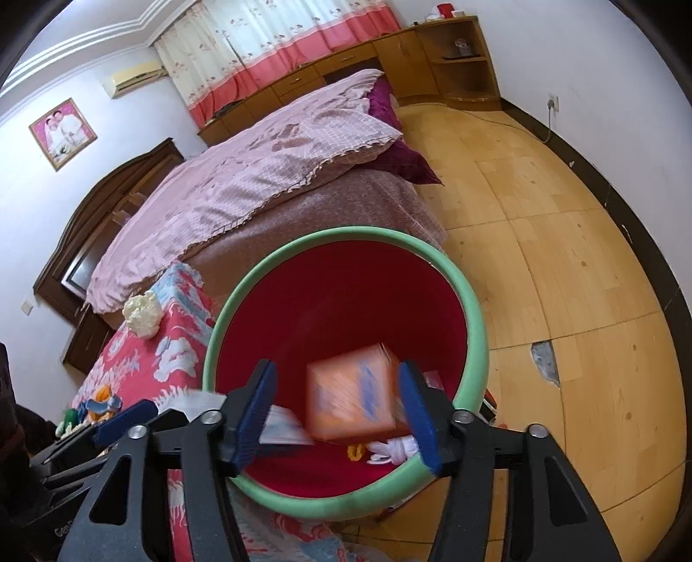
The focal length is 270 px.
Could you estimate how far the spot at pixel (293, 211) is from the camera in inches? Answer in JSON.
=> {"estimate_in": 21.7}
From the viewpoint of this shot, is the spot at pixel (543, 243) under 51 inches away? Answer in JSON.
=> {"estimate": true}
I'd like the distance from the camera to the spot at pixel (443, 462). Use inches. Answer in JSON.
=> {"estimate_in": 2.4}
